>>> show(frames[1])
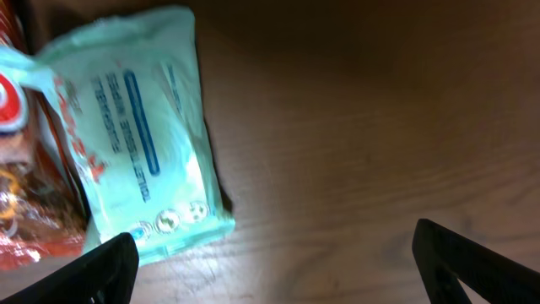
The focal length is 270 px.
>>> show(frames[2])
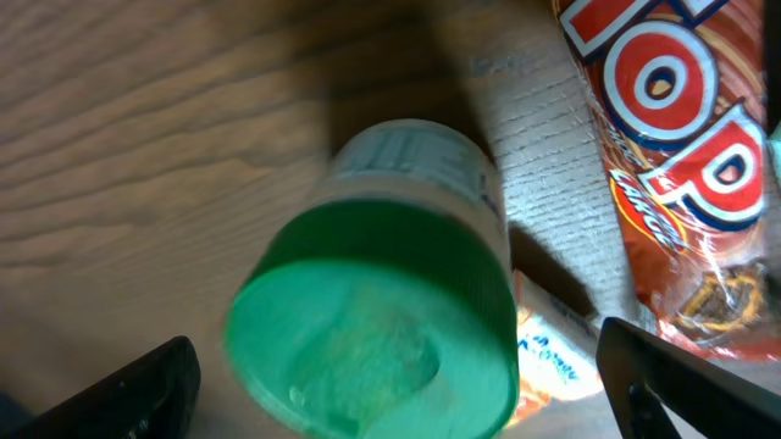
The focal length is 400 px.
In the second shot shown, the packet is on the right.
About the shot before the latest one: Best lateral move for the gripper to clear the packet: right.
